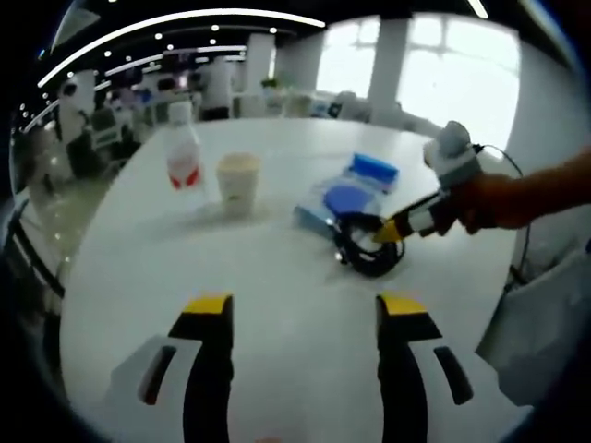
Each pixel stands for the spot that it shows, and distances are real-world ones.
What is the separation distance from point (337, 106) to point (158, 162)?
2.382 metres

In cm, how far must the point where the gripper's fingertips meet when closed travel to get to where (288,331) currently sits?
7.5

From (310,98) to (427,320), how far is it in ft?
11.004

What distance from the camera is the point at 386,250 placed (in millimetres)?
251

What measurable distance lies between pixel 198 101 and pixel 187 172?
2.920 meters

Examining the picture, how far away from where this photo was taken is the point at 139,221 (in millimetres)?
245

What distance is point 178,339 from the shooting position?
0.062m

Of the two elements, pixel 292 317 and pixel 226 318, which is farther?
pixel 292 317

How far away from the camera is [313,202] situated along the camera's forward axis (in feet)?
1.076

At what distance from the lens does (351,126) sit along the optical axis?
1038mm

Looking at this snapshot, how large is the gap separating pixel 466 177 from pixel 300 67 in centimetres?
536.4

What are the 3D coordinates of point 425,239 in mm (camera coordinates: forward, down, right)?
(304, 40, 221)

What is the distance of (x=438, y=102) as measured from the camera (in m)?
1.745

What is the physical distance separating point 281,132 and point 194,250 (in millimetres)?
611

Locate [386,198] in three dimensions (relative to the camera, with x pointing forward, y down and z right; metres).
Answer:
(0.400, -0.040, 0.181)

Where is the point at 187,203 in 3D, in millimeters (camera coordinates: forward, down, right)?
(251, -20, -168)

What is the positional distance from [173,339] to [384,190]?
0.446 m

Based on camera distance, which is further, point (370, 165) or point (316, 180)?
point (370, 165)

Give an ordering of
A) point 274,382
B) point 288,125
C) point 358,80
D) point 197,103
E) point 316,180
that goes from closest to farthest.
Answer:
point 274,382 < point 316,180 < point 288,125 < point 197,103 < point 358,80

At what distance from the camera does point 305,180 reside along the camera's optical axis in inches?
16.18

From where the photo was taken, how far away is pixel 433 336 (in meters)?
0.061

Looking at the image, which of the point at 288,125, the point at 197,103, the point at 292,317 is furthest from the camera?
the point at 197,103

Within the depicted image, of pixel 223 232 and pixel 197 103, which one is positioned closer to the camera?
pixel 223 232

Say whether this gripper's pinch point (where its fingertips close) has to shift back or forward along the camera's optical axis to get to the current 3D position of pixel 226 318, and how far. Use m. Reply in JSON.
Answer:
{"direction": "back", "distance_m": 0.035}

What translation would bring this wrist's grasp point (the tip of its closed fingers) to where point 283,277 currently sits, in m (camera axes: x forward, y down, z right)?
(0.094, 0.019, -0.020)

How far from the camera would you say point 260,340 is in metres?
0.155

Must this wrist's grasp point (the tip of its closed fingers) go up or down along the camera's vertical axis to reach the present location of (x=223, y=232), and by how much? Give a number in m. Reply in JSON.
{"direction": "up", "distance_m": 0.029}
